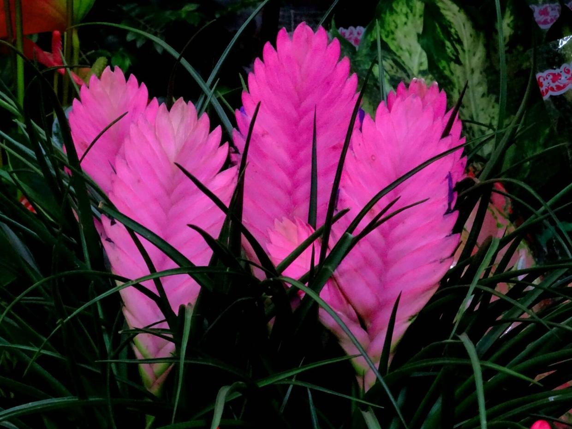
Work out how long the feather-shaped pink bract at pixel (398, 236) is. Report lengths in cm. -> 15.1
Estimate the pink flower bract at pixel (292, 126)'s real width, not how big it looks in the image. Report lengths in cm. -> 5.9
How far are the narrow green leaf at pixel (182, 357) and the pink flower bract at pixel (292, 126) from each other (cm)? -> 14.9
